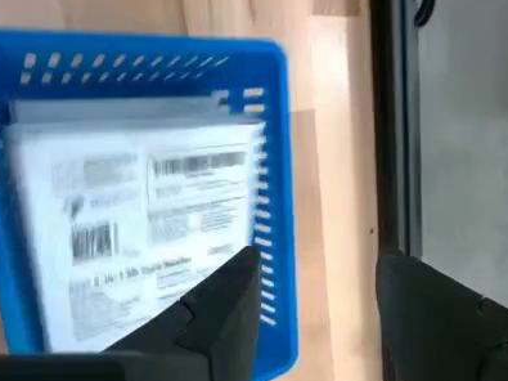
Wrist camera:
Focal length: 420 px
gap fingertips the black frame rail at (392, 108) = 8 inches
